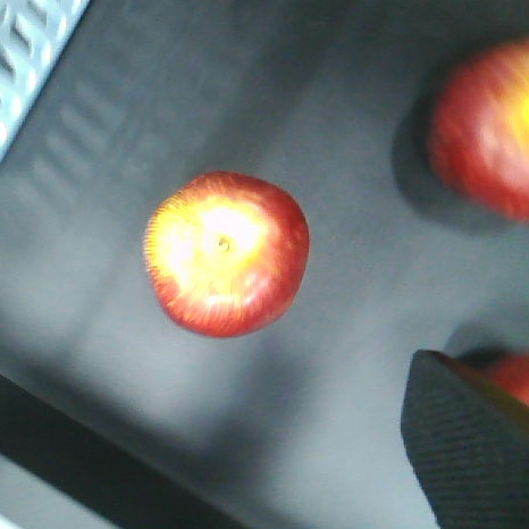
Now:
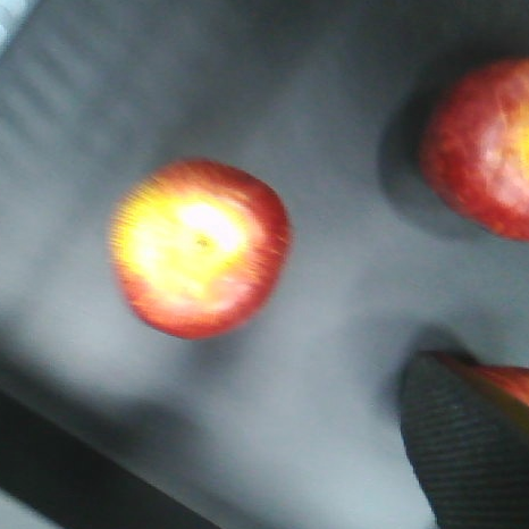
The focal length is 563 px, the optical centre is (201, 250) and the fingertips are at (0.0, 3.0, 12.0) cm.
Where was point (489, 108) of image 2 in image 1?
[481, 95]
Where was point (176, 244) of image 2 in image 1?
[200, 246]
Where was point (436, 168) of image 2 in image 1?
[442, 162]
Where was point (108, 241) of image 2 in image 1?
[143, 252]
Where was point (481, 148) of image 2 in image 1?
[479, 134]
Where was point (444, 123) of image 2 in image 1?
[442, 116]
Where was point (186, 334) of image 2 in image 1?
[218, 332]
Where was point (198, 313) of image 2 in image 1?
[225, 311]
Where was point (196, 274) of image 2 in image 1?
[221, 273]
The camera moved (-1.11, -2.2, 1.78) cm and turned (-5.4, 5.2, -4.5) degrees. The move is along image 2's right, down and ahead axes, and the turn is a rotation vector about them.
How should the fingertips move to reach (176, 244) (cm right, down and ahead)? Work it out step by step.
Match in image 1: (200, 246)
Lens distortion: small
Without the rotation = (200, 246) rotated by (5.4, -5.2, 4.5) degrees = (151, 191)
Shift in y = 191 - 244 = -53 px
Pixels from centre = 191 - 250 = -59 px
Depth = (focal length * move down - pixels from centre * move ahead) / shift = (563 * (-2.2) - (-59) * 1.78) / (-53) = (-1238.6 - (-105.02)) / (-53) = -1133.58 / (-53) = 21.4 cm
Right of the camera = (x - centre x) * depth / focal length = (176 - 201) * 21.4 / 563 = -1.0 cm
Down from the camera = (y - centre y) * depth / focal length = (244 - 250) * 21.4 / 563 = -0.2 cm
Offset = (right, down, depth) - fingertips = (-1.0, -0.2, 21.4) - (0.0, 3.0, 12.0) = (-1.0, -3.2, 9.4) cm
Between the fingers? no
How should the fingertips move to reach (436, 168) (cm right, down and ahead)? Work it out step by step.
Match in image 1: (442, 162)
Lens distortion: small
Without the rotation = (442, 162) rotated by (5.4, -5.2, 4.5) degrees = (395, 128)
Shift in x = 395 - 436 = -41 px
Pixels from centre = 395 - 201 = 194 px
Depth = (focal length * move right - pixels from centre * move ahead) / shift = (563 * (-1.11) - 194 * 1.78) / (-41) = (-624.93 - 345.32) / (-41) = -970.25 / (-41) = 23.7 cm
Right of the camera = (x - centre x) * depth / focal length = (436 - 201) * 23.7 / 563 = 9.9 cm
Down from the camera = (y - centre y) * depth / focal length = (168 - 250) * 23.7 / 563 = -3.5 cm
Offset = (right, down, depth) - fingertips = (9.9, -3.5, 23.7) - (0.0, 3.0, 12.0) = (9.9, -6.5, 11.7) cm
Between the fingers? no
